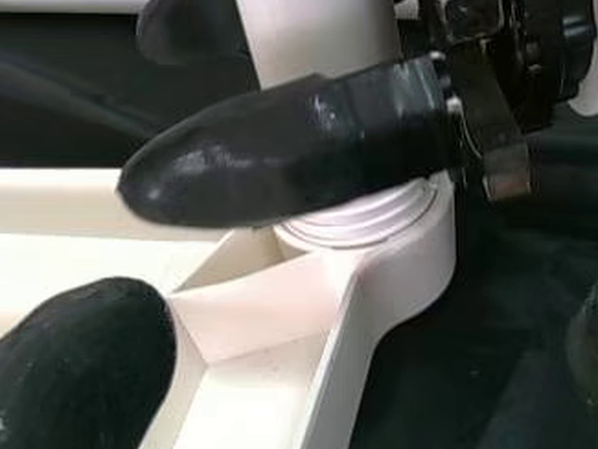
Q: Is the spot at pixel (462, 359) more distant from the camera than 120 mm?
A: yes
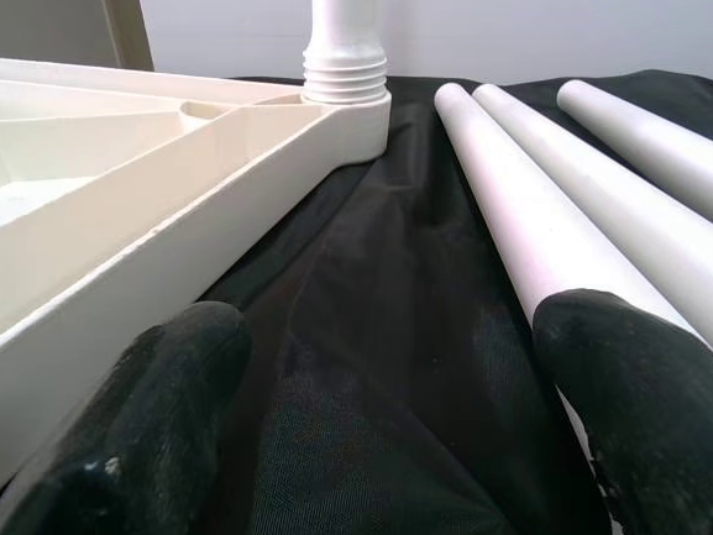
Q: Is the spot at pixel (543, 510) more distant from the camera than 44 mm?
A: yes
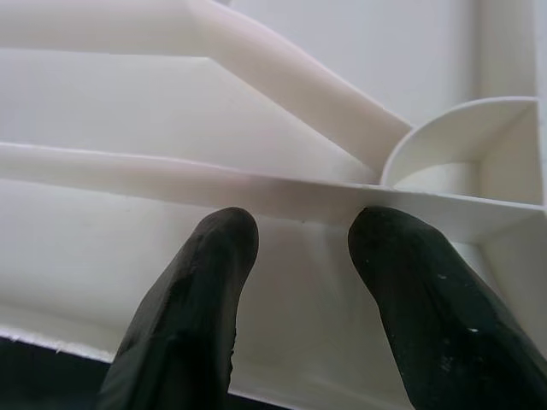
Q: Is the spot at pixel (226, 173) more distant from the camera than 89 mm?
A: yes
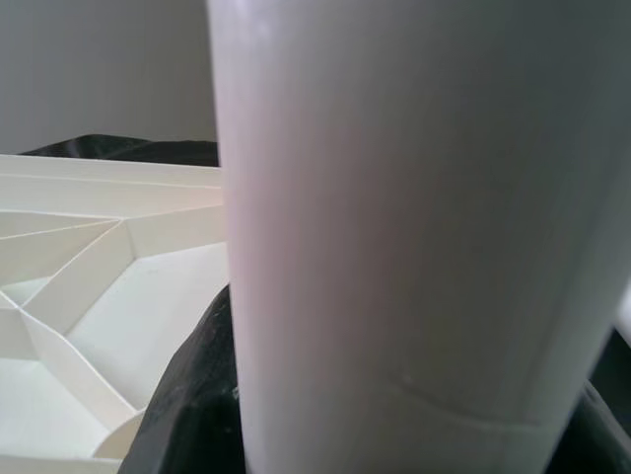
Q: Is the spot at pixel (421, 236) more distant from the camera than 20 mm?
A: yes
